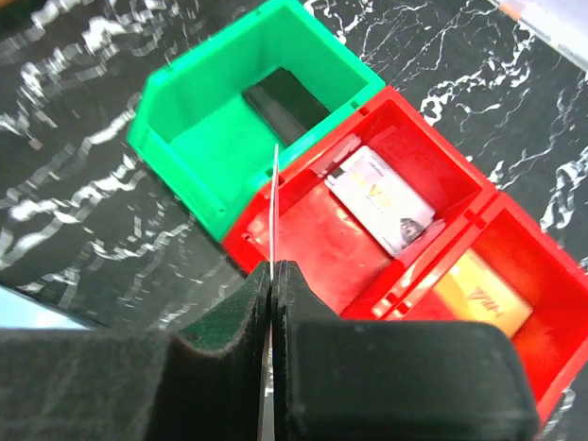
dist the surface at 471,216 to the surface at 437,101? 175 millimeters
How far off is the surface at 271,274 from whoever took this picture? 140 millimeters
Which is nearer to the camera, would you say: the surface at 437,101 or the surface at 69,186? The surface at 69,186
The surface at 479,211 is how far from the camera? 273 millimeters
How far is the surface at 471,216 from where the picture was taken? 272 millimeters
